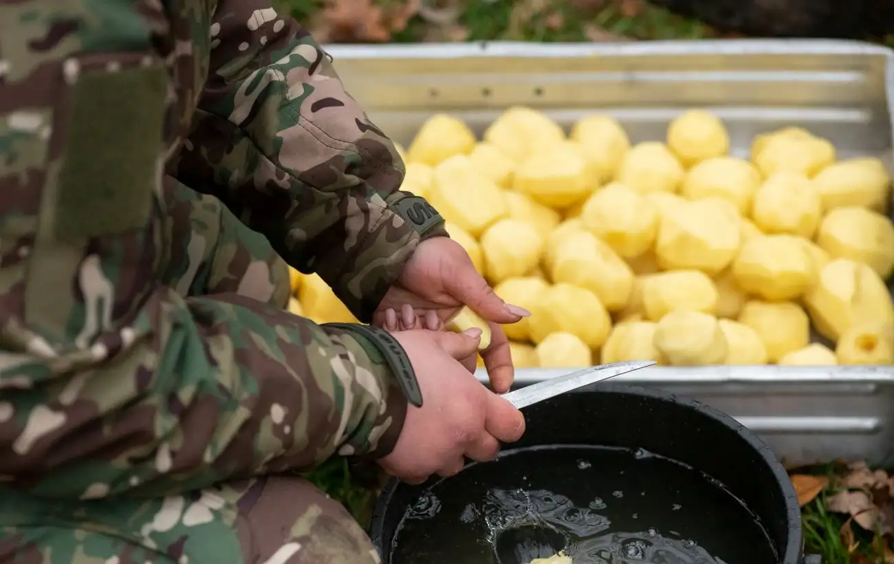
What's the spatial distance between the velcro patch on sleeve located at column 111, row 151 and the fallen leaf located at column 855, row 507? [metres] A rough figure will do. 0.70 m
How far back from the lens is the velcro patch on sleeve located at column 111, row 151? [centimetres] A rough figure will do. 78 cm
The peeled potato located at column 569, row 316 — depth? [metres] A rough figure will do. 1.26 m
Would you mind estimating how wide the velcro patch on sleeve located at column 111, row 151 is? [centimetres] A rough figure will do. 6 cm
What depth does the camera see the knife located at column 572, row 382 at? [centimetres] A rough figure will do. 104 cm
